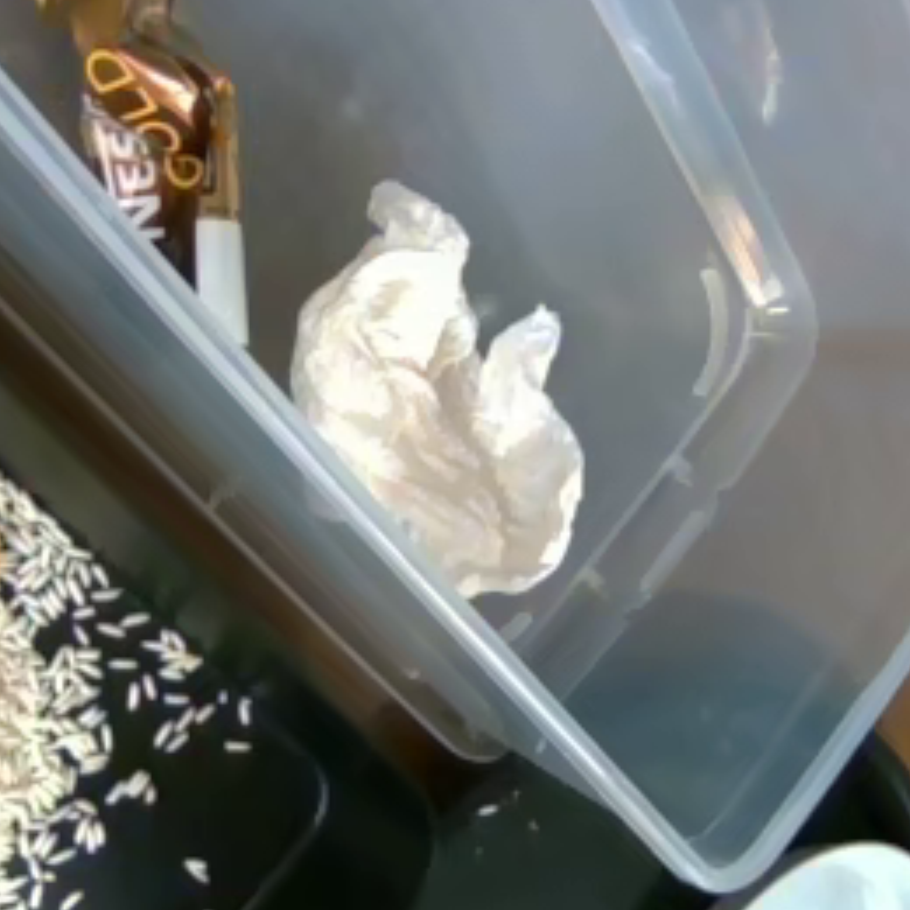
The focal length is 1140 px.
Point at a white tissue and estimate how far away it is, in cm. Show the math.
Location: (439, 421)
Edge pixels: (342, 274), (573, 524)
Span in pixels = sqrt((573 - 342)^2 + (524 - 274)^2) = 340 px
True span: about 7.3 cm
Depth = focal length * true span / span in pixels = 1140 * 7.3 / 340 = 24.5 cm
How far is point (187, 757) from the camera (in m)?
0.282
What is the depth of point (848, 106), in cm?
29.4
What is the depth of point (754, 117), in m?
0.321
